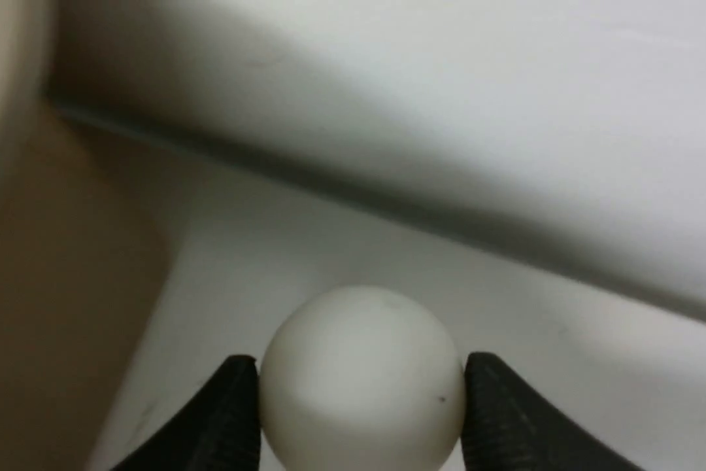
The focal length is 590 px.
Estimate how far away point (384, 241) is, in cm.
15.5
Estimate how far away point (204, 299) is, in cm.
16.4
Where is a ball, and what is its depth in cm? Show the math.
Location: (361, 380)
Endpoints: (259, 378), (463, 378)
Size in the image = 463 − 259 = 204 px
Physical size ≈ 3.6 cm
Distance from the camera = focal length × physical size ÷ size in the image = 590 × 3.6 ÷ 204 = 10.4 cm
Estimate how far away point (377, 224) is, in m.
0.157
